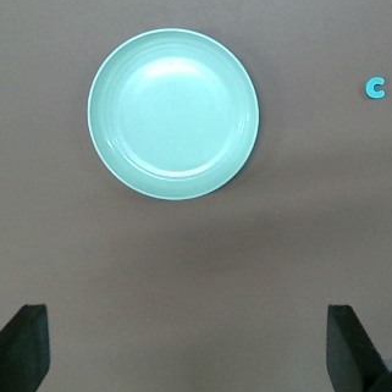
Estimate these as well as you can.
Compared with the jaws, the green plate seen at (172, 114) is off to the left.
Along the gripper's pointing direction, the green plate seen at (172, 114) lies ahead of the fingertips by 40 centimetres.
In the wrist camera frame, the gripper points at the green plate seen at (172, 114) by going up.
